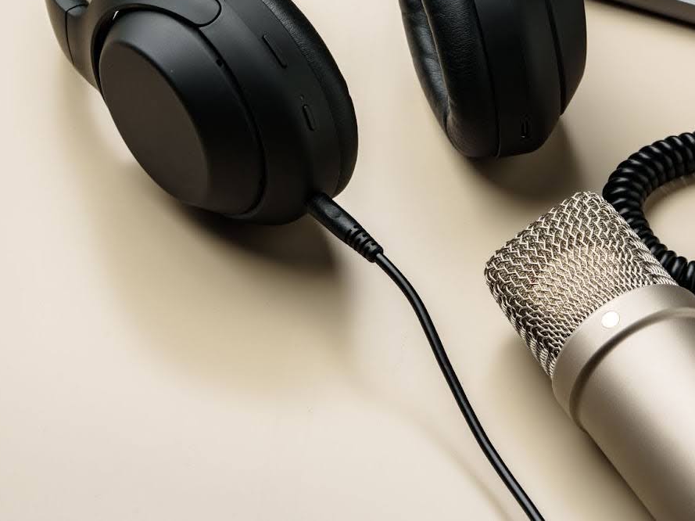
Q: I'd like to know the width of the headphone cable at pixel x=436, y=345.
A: 4 millimetres
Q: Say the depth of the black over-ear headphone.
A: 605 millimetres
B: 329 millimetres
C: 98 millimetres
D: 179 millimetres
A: A
